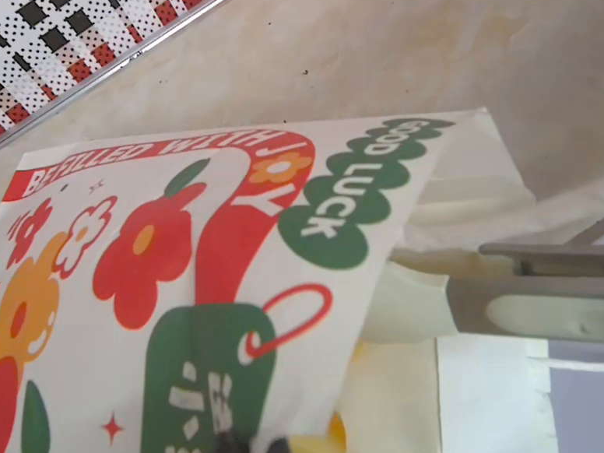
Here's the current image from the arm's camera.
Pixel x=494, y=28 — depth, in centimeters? The camera is 38.6 cm from pixel x=494, y=28.
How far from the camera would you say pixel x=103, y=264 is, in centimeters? Roughly 15.2 cm.
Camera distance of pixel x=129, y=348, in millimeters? Estimated at 132 mm.
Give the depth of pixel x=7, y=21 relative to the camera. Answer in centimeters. Roughly 45.7 cm.
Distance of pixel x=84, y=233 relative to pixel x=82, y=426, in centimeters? Roughly 5.7 cm in a straight line.
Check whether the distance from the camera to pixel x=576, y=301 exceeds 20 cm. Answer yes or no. No
